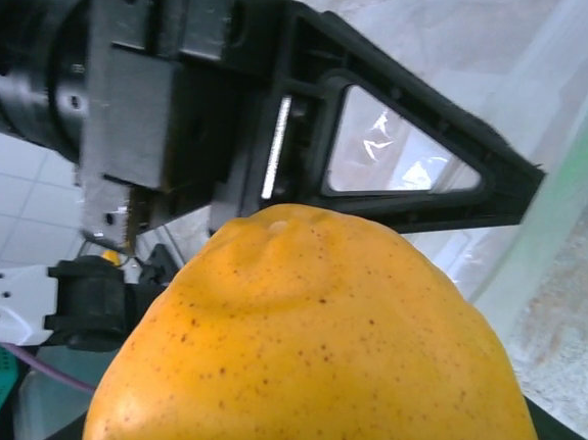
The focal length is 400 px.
What's the distance to point (178, 1) from the camera position? Reply in plain English.
Answer: Point (178, 1) has a depth from the camera of 75 millimeters.
Quick one: depth of point (179, 254)? Reply in plain English.
Answer: The distance from the camera to point (179, 254) is 517 millimeters.
Estimate how far from the lens point (1, 330) is. Reply in plain English.
Answer: From the viewpoint of this photo, point (1, 330) is 341 millimeters away.
What distance is point (193, 311) from the camera at? Reply in plain English.
Answer: The distance between the lens and point (193, 311) is 63 millimeters.
How much distance separates the camera from point (490, 350)? Reply in plain English.
Answer: From where the picture was taken, point (490, 350) is about 63 millimeters away.
From where the camera stands, is point (318, 166) or point (530, 52) closer? Reply in plain English.
Answer: Looking at point (318, 166) and point (530, 52), what sits nearer the lens is point (318, 166).
